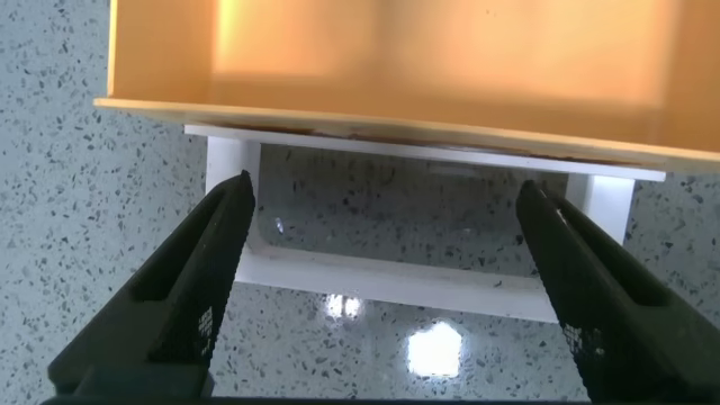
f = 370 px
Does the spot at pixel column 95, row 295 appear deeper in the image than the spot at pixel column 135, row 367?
yes
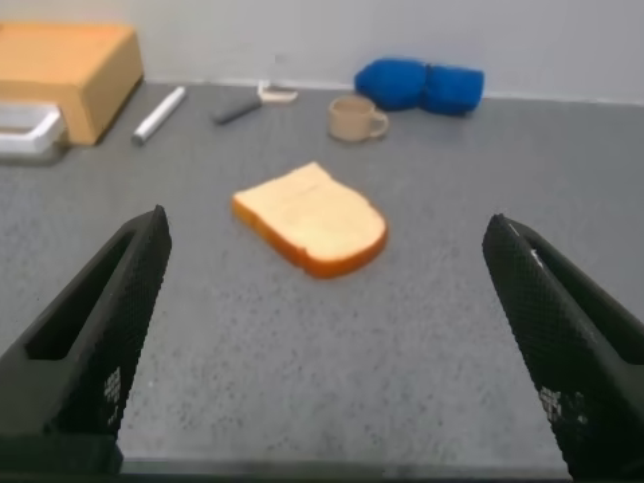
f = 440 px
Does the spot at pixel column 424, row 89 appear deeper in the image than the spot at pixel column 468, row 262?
yes
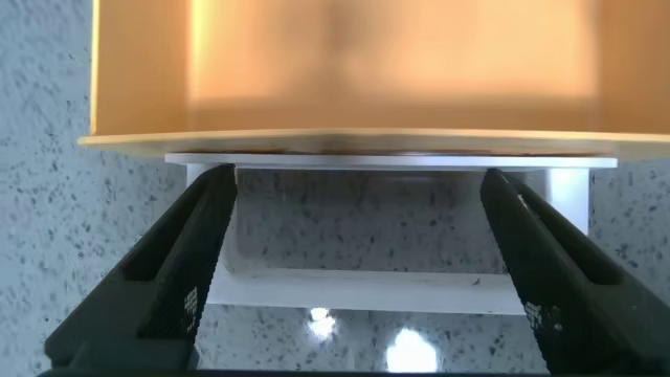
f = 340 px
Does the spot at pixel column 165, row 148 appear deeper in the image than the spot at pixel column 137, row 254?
yes
